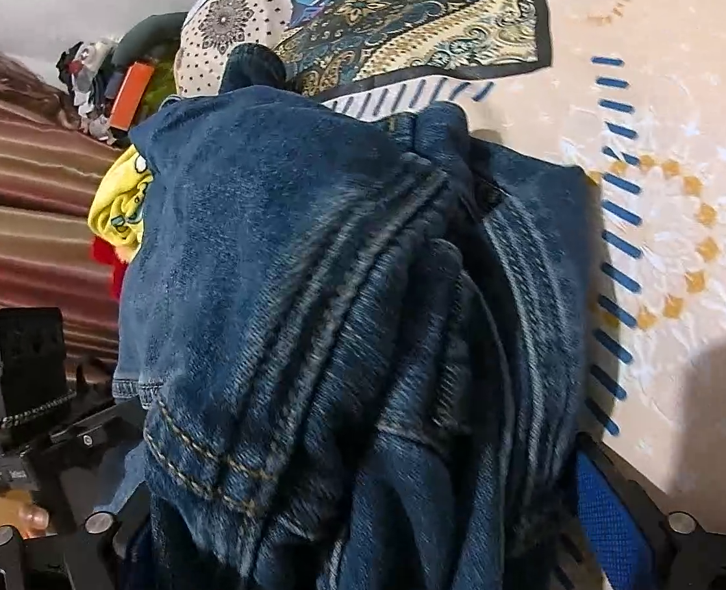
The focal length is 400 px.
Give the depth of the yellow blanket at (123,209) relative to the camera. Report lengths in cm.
around 54.5 cm
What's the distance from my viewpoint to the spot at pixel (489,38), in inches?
around 5.7 in
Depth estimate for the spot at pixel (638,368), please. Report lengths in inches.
around 3.3 in
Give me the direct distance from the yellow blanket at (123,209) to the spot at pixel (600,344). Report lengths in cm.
around 65.1 cm
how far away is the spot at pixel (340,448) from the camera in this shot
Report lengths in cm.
around 6.9 cm
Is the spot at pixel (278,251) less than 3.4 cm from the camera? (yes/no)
no
